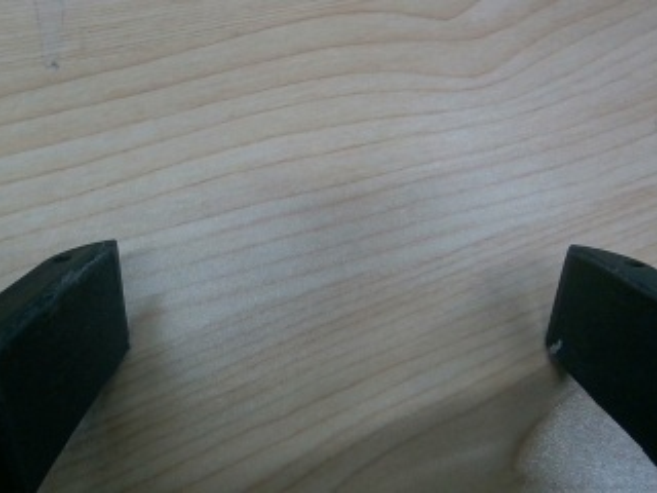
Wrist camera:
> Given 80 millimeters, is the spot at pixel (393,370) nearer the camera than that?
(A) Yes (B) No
B
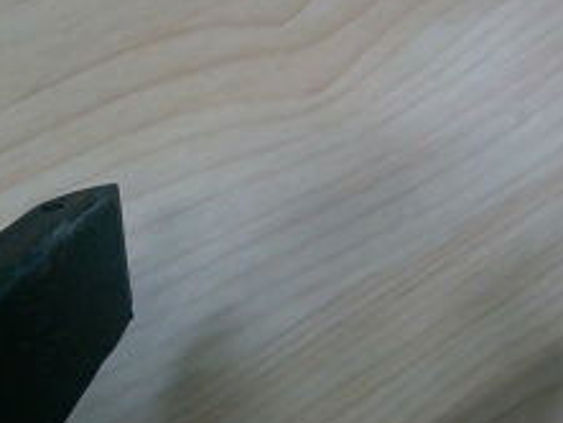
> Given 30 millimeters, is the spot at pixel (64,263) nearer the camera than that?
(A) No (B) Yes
A
